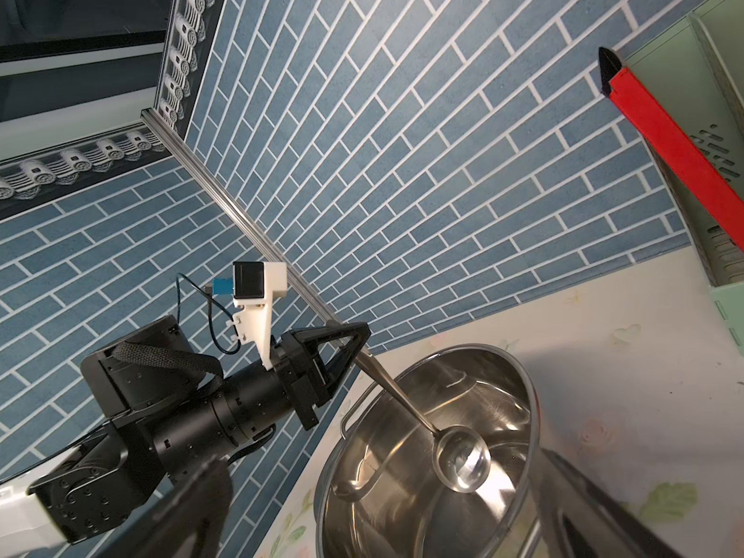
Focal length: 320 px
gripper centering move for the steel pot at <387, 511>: Right 1.9 cm, then down 34.4 cm
